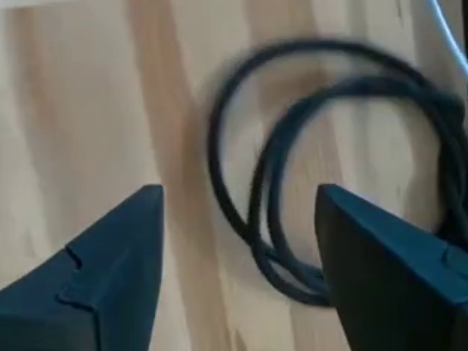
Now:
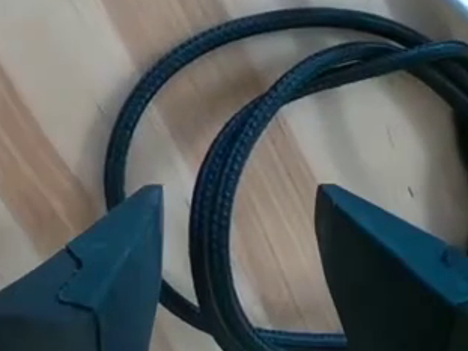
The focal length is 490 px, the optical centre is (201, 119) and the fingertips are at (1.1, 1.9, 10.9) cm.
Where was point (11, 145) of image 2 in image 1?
[163, 76]
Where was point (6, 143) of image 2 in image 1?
[160, 74]
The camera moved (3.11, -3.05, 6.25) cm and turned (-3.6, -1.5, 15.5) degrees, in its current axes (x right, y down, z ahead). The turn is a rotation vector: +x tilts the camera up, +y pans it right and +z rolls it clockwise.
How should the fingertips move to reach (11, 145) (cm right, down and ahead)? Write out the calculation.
Same point in image 1: (163, 76)
Lens distortion: small
Corrected for the turn = (163, 76) rotated by (3.6, 1.5, -15.5) degrees = (161, 55)
Parallax in x = 161 - 11 = 150 px
Pixels from centre = 161 - 201 = -40 px
Depth = (focal length * move right - pixels from centre * move ahead) / parallax = (490 * 3.11 - (-40) * 6.25) / 150 = (1523.9 - (-250)) / 150 = 1773.9 / 150 = 11.8 cm
Right of the camera = (x - centre x) * depth / focal length = (11 - 201) * 11.8 / 490 = -4.6 cm
Down from the camera = (y - centre y) * depth / focal length = (145 - 119) * 11.8 / 490 = 0.6 cm
From the fingertips = (right, down, depth) - fingertips = (-4.6, 0.6, 11.8) - (1.1, 1.9, 10.9) = (-5.7, -1.3, 0.9) cm
Between the fingers? no
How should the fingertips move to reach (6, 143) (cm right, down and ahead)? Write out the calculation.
Same point in image 1: (160, 74)
Lens distortion: small
Corrected for the turn = (160, 74) rotated by (3.6, 1.5, -15.5) degrees = (158, 54)
Parallax in x = 158 - 6 = 152 px
Pixels from centre = 158 - 201 = -43 px
Depth = (focal length * move right - pixels from centre * move ahead) / parallax = (490 * 3.11 - (-43) * 6.25) / 152 = (1523.9 - (-268.75)) / 152 = 1792.65 / 152 = 11.8 cm
Right of the camera = (x - centre x) * depth / focal length = (6 - 201) * 11.8 / 490 = -4.7 cm
Down from the camera = (y - centre y) * depth / focal length = (143 - 119) * 11.8 / 490 = 0.6 cm
From the fingertips = (right, down, depth) - fingertips = (-4.7, 0.6, 11.8) - (1.1, 1.9, 10.9) = (-5.8, -1.3, 0.9) cm
Between the fingers? no
